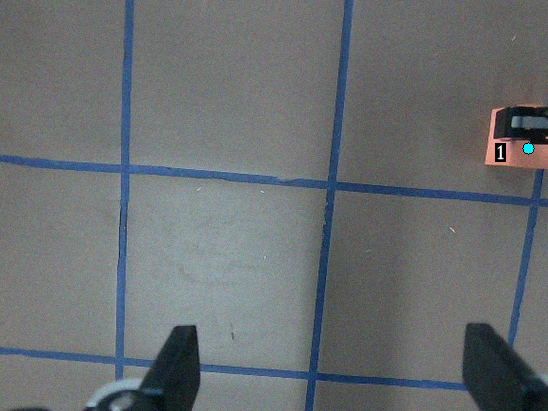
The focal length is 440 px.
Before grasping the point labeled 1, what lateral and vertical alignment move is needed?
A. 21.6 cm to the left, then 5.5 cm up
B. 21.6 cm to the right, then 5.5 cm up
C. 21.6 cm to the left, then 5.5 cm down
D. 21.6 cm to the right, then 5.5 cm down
B
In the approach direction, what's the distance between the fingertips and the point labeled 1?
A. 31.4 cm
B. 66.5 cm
A
